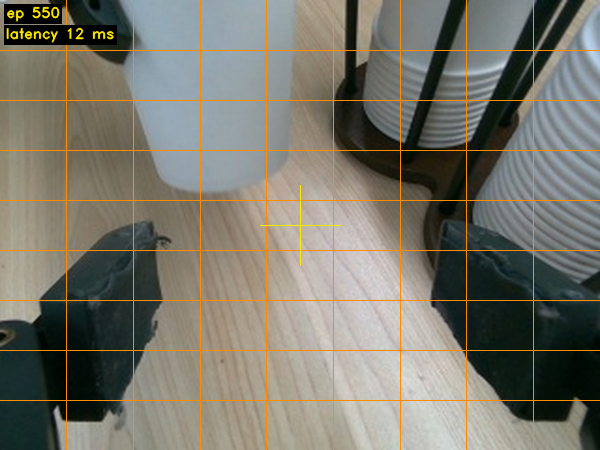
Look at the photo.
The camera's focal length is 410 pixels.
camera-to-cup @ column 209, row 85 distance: 0.118 m.
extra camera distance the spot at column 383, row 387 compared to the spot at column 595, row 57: 0.052 m.
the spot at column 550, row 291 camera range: 0.070 m.
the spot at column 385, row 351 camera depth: 0.187 m.
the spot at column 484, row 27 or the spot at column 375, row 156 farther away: The spot at column 375, row 156.
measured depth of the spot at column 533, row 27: 0.133 m.
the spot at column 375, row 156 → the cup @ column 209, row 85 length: 0.136 m.
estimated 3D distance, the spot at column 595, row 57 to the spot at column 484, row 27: 0.063 m.
